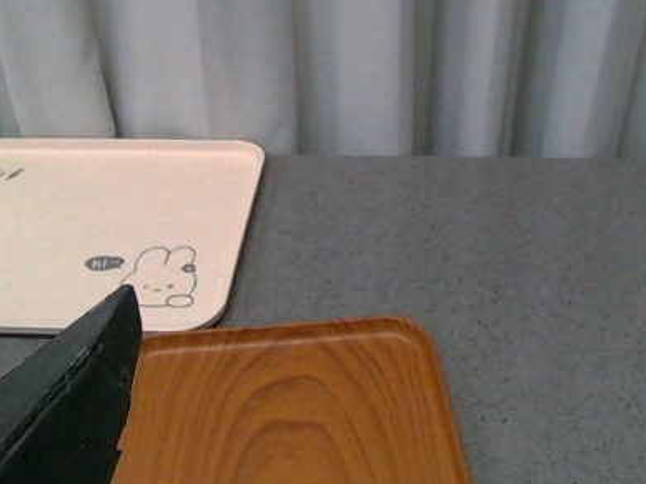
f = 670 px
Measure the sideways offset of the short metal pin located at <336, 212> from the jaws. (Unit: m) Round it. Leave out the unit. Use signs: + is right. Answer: Not in frame.
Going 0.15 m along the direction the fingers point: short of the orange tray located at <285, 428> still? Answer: Yes.
